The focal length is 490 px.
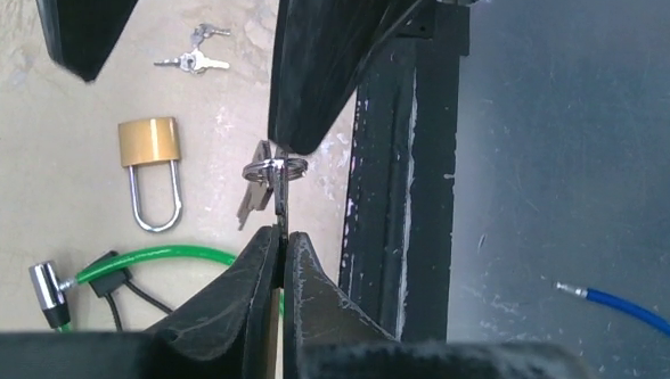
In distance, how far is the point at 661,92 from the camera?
0.59 m

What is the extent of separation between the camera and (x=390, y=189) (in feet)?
1.70

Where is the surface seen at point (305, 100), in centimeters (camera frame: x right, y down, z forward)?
(-0.5, -1.6, 8.8)

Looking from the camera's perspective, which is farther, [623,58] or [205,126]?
[623,58]

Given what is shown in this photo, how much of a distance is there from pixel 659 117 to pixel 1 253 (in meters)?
0.72

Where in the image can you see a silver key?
[276, 188]

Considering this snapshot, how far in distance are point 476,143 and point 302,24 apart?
0.49m

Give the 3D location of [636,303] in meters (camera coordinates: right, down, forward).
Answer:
(0.316, 0.119, 0.534)

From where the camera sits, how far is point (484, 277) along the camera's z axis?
0.51m

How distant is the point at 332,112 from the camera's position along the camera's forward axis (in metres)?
0.10

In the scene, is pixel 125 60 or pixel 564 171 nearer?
pixel 125 60

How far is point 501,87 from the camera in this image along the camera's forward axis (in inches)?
22.12

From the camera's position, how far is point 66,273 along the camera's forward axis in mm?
454

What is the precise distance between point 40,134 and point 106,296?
179 mm

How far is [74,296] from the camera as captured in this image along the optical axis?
1.479ft

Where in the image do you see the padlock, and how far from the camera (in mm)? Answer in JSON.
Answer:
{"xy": [152, 157], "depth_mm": 473}

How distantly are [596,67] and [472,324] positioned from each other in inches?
13.43

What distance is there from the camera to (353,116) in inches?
20.96

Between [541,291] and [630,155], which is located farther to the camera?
[630,155]
